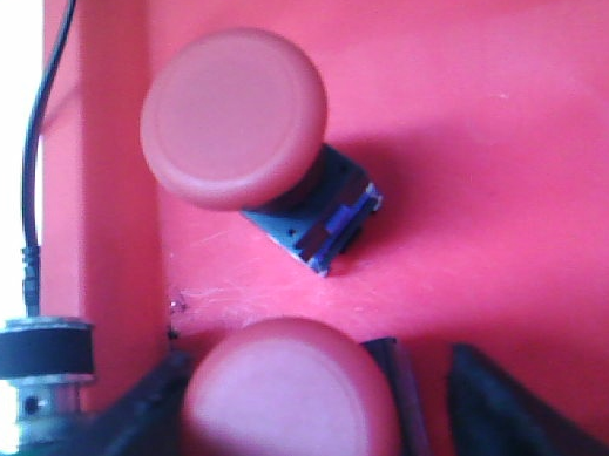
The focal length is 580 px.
Q1. Say the depth of the spot at column 317, row 344.
A1. 3.6 inches

Q2. What distance is there between the red plastic tray at column 556, row 143 and the round red mushroom-capped button at column 292, row 424?
A2. 5.2 inches

Q3. Find the distance between the spot at column 139, row 145 and the camera.
A3. 7.8 inches

Q4. Tell which is farther away: the red plastic tray at column 556, row 143 or the round red mushroom-capped button at column 292, row 424.
A4. the red plastic tray

